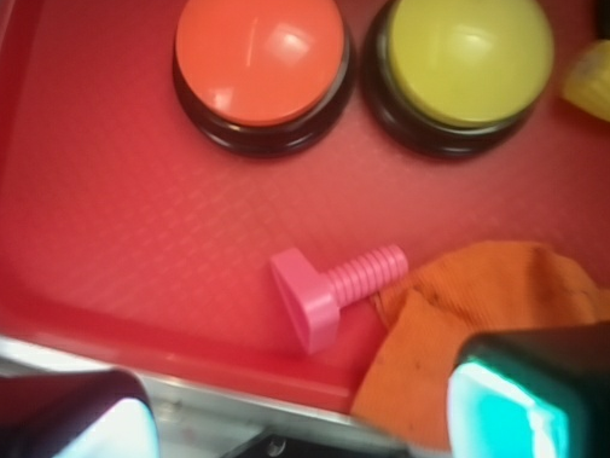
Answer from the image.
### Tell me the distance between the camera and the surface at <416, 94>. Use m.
About 0.169 metres.

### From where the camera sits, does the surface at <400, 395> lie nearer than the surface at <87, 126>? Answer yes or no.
Yes.

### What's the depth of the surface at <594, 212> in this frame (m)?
About 0.199 metres.

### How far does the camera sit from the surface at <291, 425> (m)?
About 0.183 metres.

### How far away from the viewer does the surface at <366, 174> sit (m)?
About 0.200 metres.

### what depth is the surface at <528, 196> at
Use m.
About 0.200 metres.

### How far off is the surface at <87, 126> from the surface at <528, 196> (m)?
About 0.227 metres.

